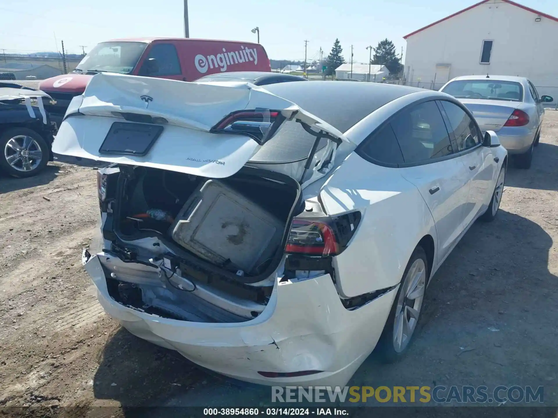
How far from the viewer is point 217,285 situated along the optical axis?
7.49 ft

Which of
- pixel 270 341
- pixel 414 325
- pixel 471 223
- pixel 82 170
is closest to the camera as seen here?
pixel 270 341

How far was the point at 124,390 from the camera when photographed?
102 inches

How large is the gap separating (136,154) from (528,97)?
26.8ft

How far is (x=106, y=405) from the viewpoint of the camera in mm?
2469

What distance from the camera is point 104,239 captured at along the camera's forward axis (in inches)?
108

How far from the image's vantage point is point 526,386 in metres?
2.70

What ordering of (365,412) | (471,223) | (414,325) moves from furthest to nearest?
(471,223)
(414,325)
(365,412)

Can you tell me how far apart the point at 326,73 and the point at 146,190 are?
44.3 meters

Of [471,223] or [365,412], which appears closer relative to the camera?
[365,412]

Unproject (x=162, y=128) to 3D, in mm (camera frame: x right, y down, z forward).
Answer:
(-611, -425, 2258)

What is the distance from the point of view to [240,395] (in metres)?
2.57

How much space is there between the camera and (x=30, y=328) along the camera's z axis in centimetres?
320

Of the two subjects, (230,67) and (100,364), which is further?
(230,67)

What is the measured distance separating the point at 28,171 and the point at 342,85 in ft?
19.9

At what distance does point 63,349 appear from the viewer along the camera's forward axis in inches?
116

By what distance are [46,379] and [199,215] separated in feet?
4.85

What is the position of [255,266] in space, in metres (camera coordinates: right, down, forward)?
(-0.13, 0.32, 2.38)

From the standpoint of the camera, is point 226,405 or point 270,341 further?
point 226,405

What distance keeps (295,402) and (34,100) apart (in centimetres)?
776

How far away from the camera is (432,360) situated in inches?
114

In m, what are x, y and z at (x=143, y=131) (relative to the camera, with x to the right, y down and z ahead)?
(-0.72, -0.41, 2.29)

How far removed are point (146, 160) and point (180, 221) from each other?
39cm
